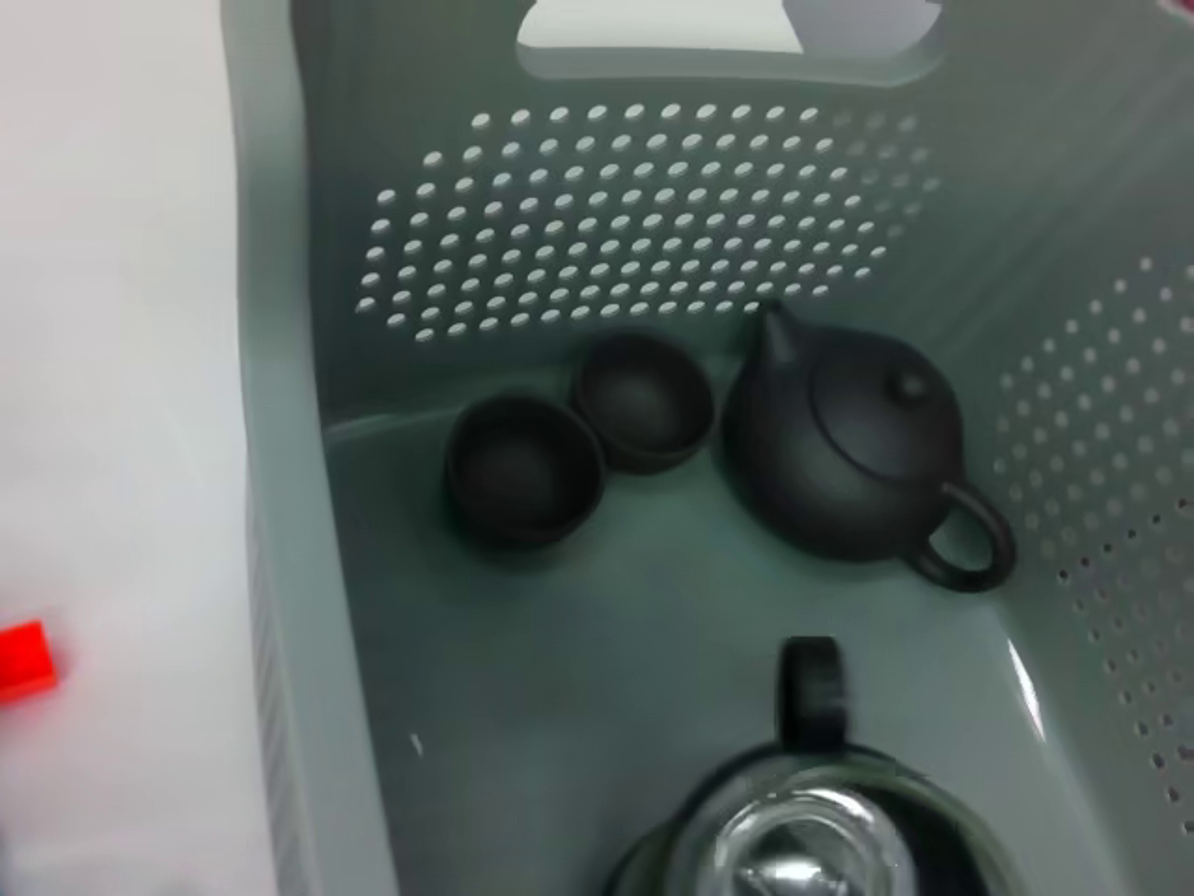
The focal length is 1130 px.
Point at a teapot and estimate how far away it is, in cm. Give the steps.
Location: (844, 420)
Endpoints: (846, 559), (913, 349)
Size in pixels = √((913 - 846)² + (559 - 349)²) = 220 px
Real size ≈ 7.0 cm
Distance = focal length · real size / size in pixels = 1130 · 7.0 / 220 = 36.0 cm
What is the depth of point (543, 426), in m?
0.354
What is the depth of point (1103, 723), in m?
0.357
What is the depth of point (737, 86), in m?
0.291
